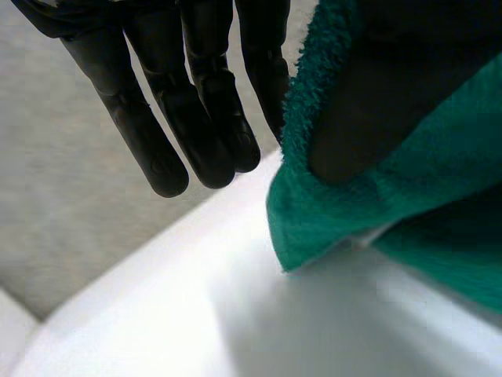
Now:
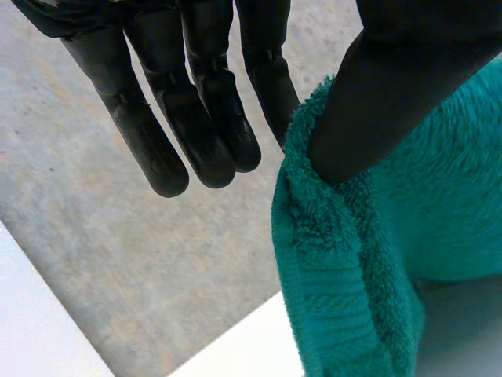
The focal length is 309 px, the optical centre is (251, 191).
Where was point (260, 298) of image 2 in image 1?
[189, 204]
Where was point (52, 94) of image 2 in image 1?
out of view
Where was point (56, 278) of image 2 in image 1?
out of view
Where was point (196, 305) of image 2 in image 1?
[108, 213]
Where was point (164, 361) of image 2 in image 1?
[73, 277]
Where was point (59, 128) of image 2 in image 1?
out of view
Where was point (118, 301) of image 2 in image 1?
[1, 209]
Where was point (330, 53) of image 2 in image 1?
out of view
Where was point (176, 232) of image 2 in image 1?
[72, 121]
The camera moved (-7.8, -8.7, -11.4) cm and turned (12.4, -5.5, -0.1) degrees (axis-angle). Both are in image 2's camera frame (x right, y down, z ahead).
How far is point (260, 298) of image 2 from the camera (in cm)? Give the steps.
In image 1: (189, 204)
Lens distortion: small
With the camera's turn undone = (189, 204) rotated by (-12.4, 5.5, 0.1) degrees = (218, 272)
Parallax in x = 218 - 260 = -42 px
Pixels from centre = 218 - 251 = -33 px
Depth = (focal length × move right - pixels from centre × move ahead) / parallax = (309 × (-7.8) - (-33) × (-11.4)) / (-42) = (-2410.2 - 376.2) / (-42) = -2786.4 / (-42) = 66.3 cm
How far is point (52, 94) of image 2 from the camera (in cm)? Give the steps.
In image 1: out of view, so can't triangulate
Estimated depth ≈ 59.3 cm
